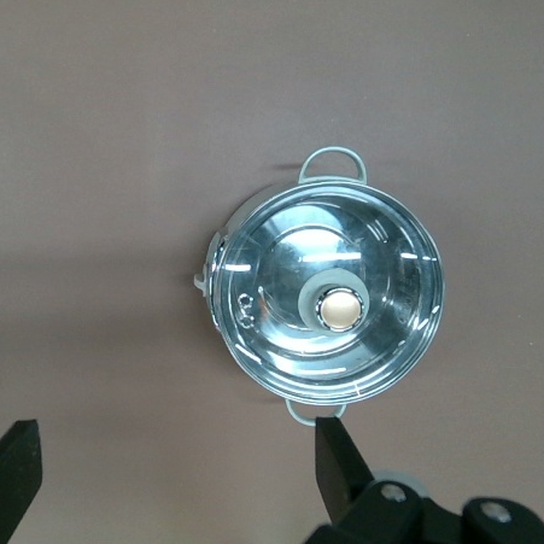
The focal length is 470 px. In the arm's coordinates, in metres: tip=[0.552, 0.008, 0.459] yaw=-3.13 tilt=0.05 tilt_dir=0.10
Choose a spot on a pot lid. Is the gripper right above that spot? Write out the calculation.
Pot lid: pixel (328, 285)
Where the gripper would land: (213, 273)
Gap right in the image ~ 0.112 m
Gap up in the image ~ -0.003 m
Image right, in the arm's axes = (cos(yaw), sin(yaw)) = (cos(-3.13), sin(-3.13)) = (-1.000, -0.012)
Image up, in the arm's axes = (-sin(yaw), cos(yaw)) = (0.012, -1.000)
Move = gap right * image right + gap up * image up = 0.112 * (-1.000, -0.012) + (-0.003) * (0.012, -1.000) = (-0.112, 0.002) m
Target = tip + move = (0.552, 0.008) + (-0.112, 0.002) = (0.440, 0.010) m
Length of the move = sqrt((-0.112)**2 + 0.002**2) = 0.112 m
Lined up (within 0.02 m)? 0.112 >= 0.02, so no
